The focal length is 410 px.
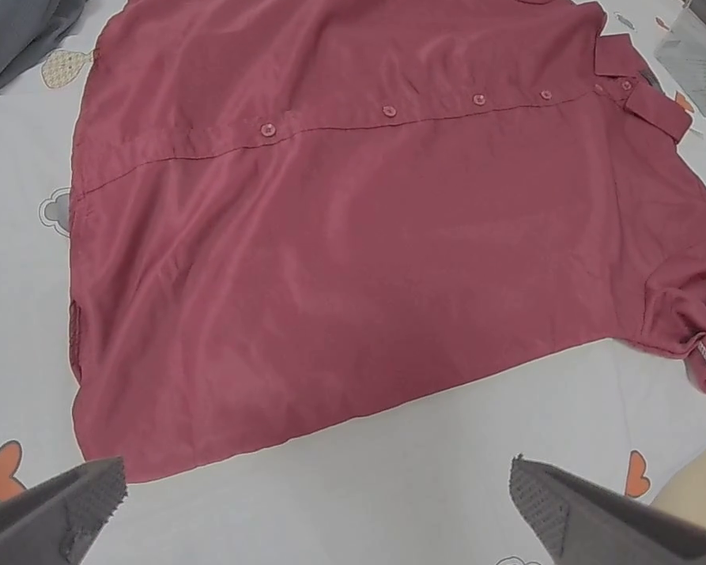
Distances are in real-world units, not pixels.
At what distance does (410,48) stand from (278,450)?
0.374m

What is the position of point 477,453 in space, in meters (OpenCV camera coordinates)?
(0.083, 0.111, 0.254)

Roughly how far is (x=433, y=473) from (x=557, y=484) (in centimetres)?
18.8

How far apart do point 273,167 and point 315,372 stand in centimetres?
15.5

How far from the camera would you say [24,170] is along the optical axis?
260 millimetres

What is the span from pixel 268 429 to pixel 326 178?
18.3 cm

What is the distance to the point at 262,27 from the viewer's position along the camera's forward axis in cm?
34.2

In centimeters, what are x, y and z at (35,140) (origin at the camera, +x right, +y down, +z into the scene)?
(-26.6, -11.9, 27.1)

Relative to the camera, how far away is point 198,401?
22.2 cm

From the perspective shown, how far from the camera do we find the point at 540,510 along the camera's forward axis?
0.260 feet

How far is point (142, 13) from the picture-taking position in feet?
1.085

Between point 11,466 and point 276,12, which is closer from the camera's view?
point 11,466

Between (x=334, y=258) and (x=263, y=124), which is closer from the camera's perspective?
(x=334, y=258)

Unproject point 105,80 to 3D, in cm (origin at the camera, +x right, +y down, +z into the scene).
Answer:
(-21.6, -17.9, 29.6)

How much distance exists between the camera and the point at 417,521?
232 millimetres

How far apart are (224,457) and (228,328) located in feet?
0.254

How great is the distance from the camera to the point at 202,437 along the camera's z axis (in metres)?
0.216

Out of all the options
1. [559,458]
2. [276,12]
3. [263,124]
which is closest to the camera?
[559,458]

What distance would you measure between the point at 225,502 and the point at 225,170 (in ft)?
0.742

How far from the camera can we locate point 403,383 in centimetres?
25.6

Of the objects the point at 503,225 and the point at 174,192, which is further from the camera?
the point at 503,225

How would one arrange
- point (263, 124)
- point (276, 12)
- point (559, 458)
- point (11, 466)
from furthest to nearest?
point (276, 12) > point (263, 124) > point (559, 458) > point (11, 466)

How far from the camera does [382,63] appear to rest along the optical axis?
356 millimetres
